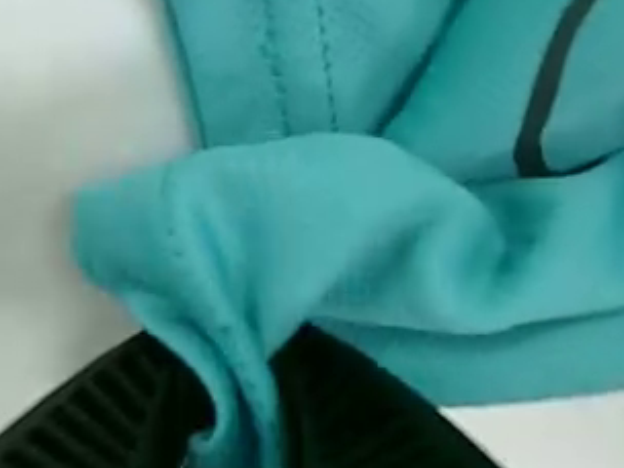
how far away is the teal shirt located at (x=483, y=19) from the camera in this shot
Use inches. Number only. 4.8
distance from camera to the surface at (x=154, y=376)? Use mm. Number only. 115
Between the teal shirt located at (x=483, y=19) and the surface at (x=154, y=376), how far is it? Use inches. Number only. 2.5
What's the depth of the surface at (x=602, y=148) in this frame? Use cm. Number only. 13.3
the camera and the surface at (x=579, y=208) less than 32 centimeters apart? yes
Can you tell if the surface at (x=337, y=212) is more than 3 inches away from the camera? yes
